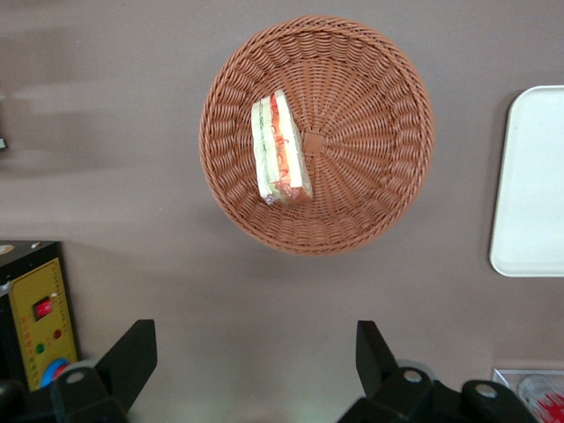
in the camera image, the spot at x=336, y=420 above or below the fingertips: below
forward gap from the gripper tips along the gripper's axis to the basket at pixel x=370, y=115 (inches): 12.3
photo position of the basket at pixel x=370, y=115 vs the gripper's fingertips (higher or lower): higher
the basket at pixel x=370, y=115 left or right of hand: right
